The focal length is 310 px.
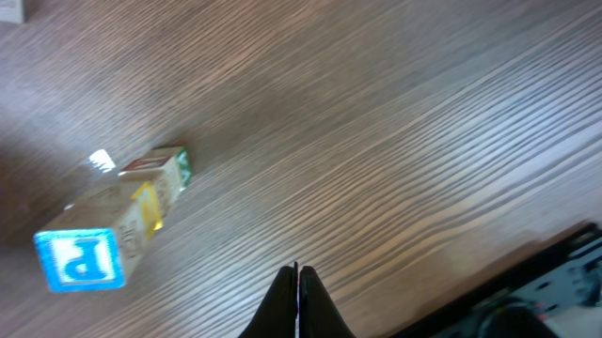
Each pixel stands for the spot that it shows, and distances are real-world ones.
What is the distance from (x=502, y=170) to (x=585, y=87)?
0.105 meters

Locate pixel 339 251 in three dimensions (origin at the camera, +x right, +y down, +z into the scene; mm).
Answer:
(43, 87, 321)

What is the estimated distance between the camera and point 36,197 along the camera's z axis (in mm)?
267

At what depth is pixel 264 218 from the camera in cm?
29.8

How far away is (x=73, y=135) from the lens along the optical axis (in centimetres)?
25.3

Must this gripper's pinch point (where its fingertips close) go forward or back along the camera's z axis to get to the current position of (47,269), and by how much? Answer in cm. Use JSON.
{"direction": "forward", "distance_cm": 3.2}

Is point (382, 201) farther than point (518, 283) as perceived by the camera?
No

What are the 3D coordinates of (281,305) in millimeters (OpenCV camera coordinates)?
(-4, 30, 67)

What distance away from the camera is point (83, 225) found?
0.419 ft

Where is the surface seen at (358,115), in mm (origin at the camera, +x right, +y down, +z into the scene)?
(55, -48, 274)

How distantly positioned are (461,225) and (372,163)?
13.1 centimetres

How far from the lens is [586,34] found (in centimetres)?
27.2

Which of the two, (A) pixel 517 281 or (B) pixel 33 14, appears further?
(A) pixel 517 281

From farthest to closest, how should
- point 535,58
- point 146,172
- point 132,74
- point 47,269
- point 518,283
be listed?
point 518,283 > point 535,58 > point 132,74 > point 146,172 > point 47,269

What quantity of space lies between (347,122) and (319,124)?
2.6 centimetres

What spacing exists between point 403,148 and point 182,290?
26.5 centimetres

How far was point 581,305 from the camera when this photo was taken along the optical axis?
34.9cm

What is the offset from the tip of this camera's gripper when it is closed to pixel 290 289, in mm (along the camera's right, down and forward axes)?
(-2, -5, -19)

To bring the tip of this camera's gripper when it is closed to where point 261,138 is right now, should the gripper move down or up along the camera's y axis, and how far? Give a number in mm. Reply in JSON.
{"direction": "up", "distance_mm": 61}

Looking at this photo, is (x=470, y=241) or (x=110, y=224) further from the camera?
(x=470, y=241)

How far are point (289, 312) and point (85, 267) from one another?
109 millimetres

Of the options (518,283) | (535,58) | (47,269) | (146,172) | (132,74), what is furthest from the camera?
(518,283)

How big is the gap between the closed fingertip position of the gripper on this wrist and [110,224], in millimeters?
88

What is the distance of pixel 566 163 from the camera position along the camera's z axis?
1.039ft

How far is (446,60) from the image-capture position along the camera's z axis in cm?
26.6

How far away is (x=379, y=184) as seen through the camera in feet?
0.984

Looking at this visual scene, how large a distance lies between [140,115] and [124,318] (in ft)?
0.725
